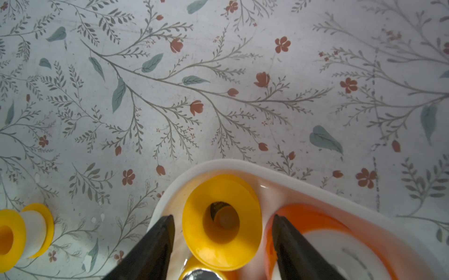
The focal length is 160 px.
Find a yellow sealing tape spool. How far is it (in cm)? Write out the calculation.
Location: (223, 246)
Endpoints: (182, 227), (261, 218)
Size in pixels = sqrt((261 - 182)^2 + (227 - 218)^2) = 80 px
True size ≈ 5.8 cm
Distance = focal length * true size / size in pixels = 160 * 5.8 / 80 = 11.6 cm
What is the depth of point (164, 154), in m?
0.173
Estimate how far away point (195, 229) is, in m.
0.116
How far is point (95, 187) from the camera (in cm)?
18.2
